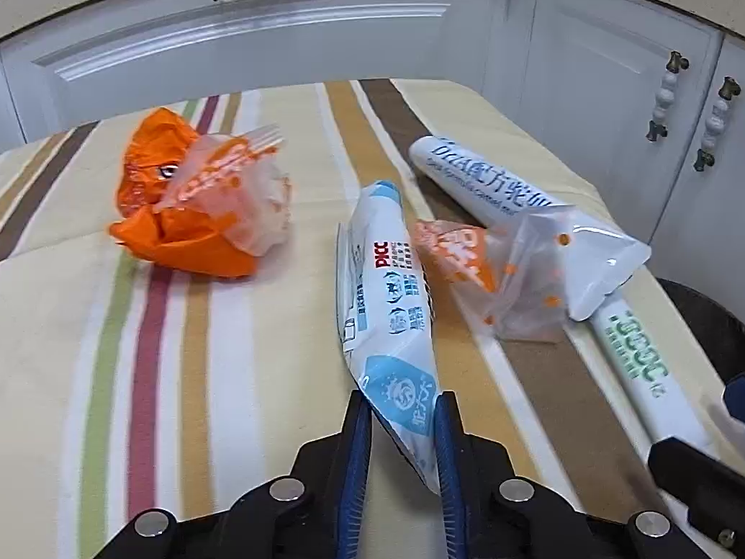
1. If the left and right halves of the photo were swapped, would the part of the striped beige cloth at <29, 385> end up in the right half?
Yes
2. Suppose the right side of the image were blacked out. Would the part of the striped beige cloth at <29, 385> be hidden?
No
